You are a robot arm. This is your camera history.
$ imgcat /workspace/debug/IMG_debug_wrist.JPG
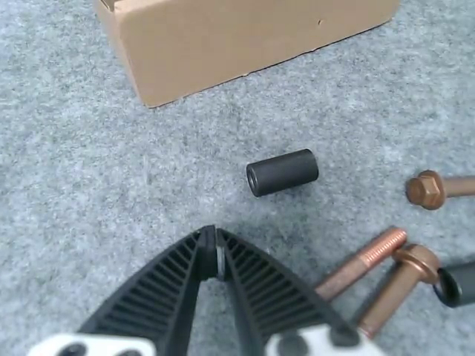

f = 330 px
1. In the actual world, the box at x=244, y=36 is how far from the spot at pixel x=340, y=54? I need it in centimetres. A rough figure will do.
Around 8 centimetres
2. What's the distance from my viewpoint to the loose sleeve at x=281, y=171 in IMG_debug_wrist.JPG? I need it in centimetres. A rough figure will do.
Around 17 centimetres
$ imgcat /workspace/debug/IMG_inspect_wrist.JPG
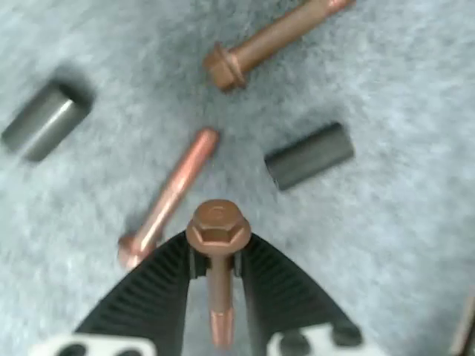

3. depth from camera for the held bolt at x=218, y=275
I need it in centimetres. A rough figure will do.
Around 12 centimetres
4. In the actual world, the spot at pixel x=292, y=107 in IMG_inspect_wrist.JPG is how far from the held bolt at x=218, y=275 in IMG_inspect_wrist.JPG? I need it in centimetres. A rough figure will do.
Around 8 centimetres
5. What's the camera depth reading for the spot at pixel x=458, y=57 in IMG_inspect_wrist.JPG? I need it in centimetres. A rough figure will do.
Around 13 centimetres
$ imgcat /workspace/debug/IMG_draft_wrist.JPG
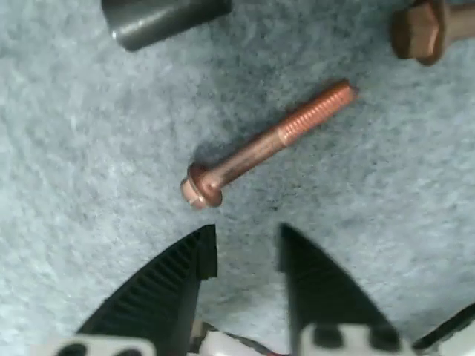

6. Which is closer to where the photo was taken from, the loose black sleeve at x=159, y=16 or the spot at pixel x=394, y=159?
The loose black sleeve at x=159, y=16
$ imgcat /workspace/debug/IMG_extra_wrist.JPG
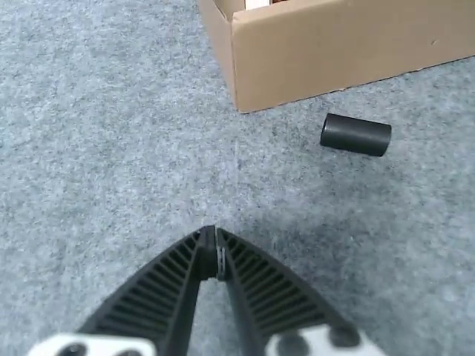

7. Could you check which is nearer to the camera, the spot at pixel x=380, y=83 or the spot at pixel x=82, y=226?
The spot at pixel x=82, y=226
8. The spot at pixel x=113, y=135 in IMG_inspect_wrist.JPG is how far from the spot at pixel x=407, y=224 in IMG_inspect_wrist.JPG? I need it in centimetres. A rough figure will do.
Around 15 centimetres
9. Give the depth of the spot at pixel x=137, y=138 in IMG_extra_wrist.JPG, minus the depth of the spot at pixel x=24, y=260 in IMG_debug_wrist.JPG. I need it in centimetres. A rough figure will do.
4 centimetres
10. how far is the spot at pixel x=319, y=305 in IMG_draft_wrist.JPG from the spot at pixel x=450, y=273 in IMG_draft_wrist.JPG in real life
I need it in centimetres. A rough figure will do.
Around 13 centimetres
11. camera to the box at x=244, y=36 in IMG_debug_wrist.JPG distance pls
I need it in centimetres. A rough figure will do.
Around 19 centimetres
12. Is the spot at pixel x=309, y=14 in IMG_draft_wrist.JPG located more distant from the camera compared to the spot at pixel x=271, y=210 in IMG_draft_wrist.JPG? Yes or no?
No
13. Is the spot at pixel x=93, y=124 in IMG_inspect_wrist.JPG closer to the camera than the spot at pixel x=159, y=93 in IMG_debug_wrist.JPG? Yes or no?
Yes
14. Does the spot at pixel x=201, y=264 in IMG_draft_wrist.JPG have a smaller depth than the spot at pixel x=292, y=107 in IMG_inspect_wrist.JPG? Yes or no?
Yes
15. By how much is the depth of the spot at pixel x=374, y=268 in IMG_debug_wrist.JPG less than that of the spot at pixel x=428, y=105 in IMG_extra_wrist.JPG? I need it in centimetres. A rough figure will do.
4 centimetres
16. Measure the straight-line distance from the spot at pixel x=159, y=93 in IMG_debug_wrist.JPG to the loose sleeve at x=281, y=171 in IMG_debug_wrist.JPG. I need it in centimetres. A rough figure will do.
Around 9 centimetres
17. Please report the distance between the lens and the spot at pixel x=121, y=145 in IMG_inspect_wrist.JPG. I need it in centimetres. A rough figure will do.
Around 15 centimetres
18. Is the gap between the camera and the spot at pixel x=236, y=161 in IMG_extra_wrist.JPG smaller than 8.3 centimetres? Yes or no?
No
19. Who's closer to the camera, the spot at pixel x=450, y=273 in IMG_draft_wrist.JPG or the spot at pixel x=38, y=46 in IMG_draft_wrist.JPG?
The spot at pixel x=38, y=46 in IMG_draft_wrist.JPG
